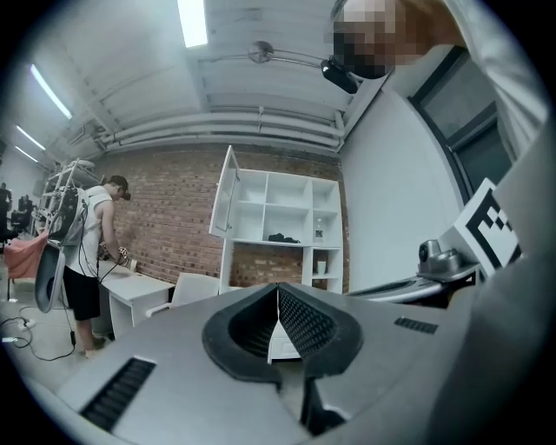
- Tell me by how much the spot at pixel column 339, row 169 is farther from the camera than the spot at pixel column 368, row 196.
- Depth difference is 0.49 m.
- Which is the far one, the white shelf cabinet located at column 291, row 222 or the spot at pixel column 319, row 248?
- The white shelf cabinet located at column 291, row 222 sits farther back.
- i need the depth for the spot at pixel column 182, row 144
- Roughly 1.50 m.
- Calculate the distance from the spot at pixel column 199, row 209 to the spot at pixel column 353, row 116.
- Around 2.09 m.
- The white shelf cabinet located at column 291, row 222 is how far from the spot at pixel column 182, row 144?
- Just about 1.88 m.
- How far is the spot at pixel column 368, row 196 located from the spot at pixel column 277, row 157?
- About 1.20 m.
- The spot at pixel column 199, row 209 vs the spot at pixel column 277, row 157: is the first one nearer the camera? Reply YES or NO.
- YES
